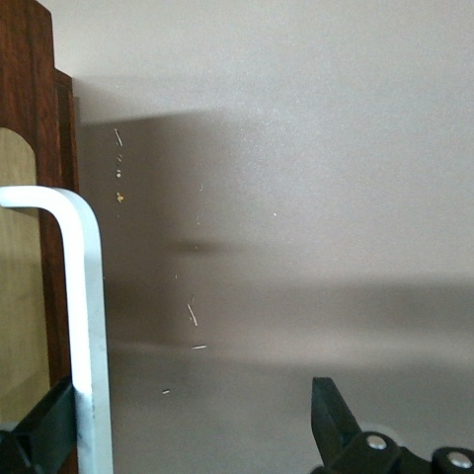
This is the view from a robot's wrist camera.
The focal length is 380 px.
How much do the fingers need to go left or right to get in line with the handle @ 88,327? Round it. 4 cm to the left
